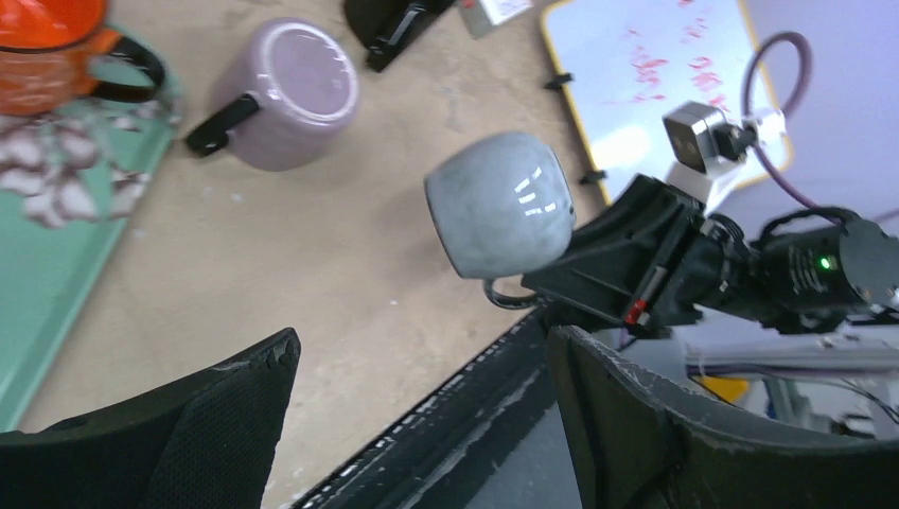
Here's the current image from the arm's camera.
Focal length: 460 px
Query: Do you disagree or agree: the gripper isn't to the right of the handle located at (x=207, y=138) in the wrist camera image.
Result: disagree
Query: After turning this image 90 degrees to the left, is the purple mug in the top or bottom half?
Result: bottom
